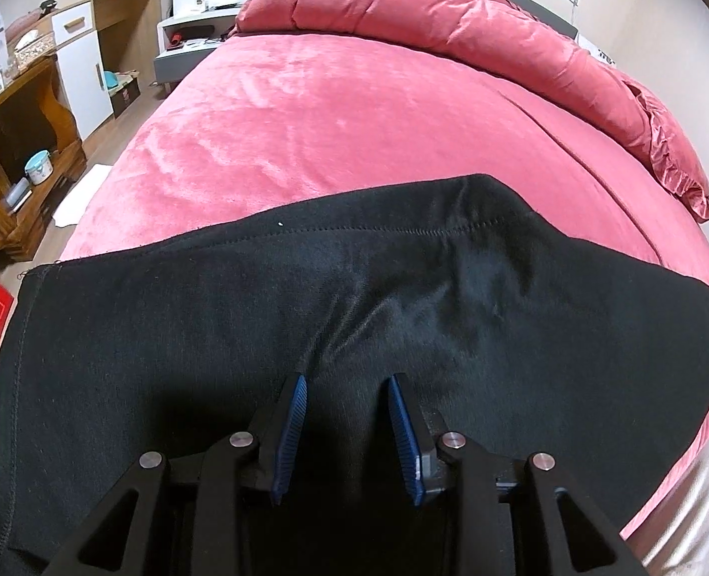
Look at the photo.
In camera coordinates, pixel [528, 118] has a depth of 369 mm.
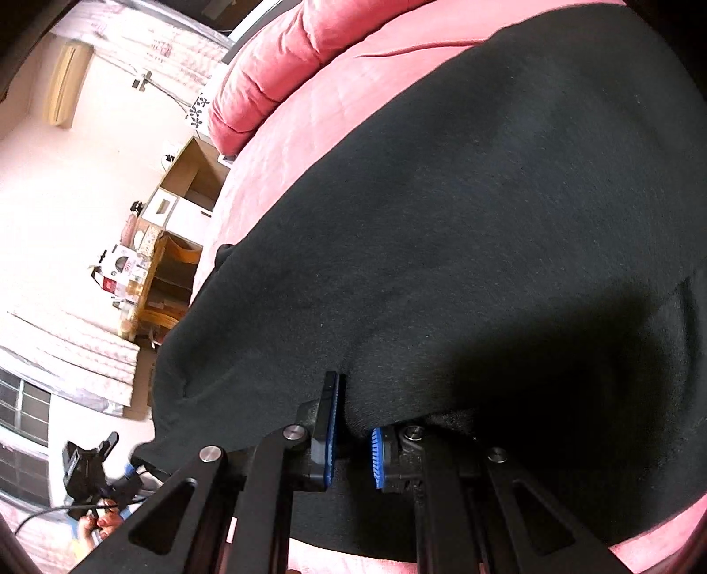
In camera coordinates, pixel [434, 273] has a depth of 99 mm.
